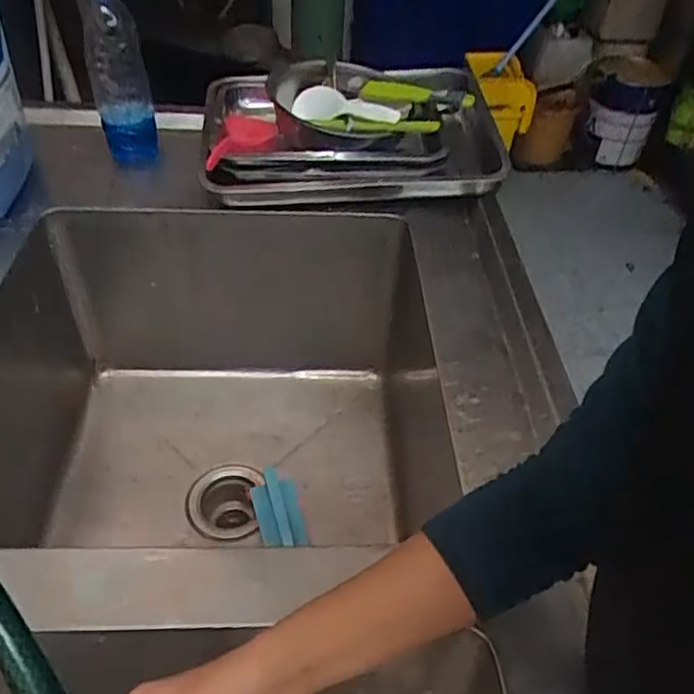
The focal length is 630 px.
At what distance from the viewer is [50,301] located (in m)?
0.850

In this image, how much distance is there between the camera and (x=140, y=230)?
0.812 metres

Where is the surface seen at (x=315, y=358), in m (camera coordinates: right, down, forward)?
(-0.053, 0.020, 1.079)

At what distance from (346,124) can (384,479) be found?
0.474m

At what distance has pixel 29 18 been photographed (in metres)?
2.109

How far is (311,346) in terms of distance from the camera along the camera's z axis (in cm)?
105.4

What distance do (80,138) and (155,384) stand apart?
0.378 meters

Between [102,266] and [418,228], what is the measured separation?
42.9 centimetres

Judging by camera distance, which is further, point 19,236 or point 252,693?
point 19,236

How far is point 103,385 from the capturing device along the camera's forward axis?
3.018 feet

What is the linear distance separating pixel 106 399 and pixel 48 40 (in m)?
1.726

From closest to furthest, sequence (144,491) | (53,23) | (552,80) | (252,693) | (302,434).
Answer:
(252,693), (144,491), (302,434), (53,23), (552,80)

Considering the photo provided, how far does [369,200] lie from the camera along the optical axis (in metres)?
0.798

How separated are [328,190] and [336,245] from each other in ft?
0.299

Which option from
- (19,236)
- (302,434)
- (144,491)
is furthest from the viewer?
(302,434)

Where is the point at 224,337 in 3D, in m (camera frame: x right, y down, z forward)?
(-0.194, -0.015, 1.002)

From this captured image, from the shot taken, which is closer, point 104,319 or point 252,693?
point 252,693

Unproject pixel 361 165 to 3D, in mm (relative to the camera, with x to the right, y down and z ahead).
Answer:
(18, -228, 796)

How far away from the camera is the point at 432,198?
81.5 cm

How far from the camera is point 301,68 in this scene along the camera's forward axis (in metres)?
0.850

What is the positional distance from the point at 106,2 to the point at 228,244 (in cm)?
30.9

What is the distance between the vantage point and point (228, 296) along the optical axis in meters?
0.934
